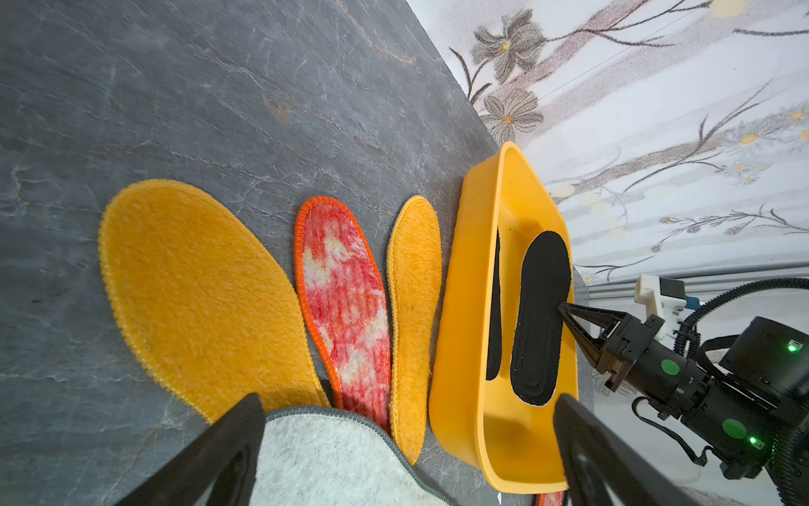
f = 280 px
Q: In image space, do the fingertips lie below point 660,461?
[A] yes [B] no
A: [B]
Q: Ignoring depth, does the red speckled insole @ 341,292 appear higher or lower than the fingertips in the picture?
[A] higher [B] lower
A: [A]
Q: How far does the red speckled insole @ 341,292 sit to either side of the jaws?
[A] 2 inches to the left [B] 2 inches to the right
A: [A]
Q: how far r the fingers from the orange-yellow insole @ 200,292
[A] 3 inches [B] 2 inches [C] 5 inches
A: [C]
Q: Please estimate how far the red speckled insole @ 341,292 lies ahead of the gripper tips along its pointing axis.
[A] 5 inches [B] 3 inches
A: [A]
